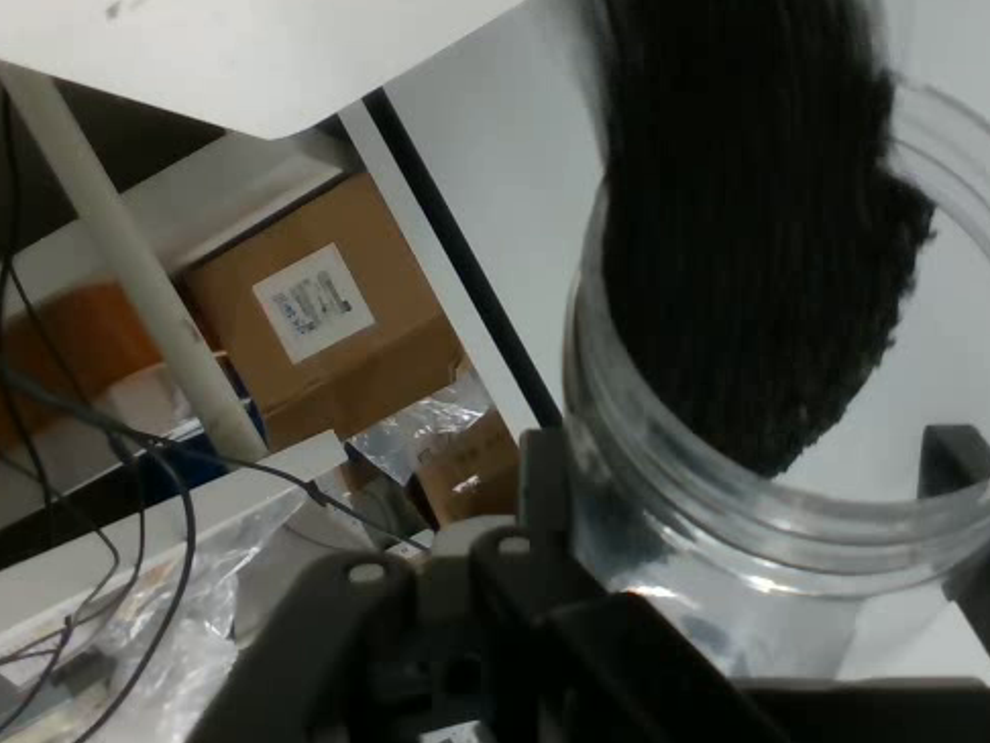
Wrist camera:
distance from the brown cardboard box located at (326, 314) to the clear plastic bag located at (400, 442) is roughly 7 in
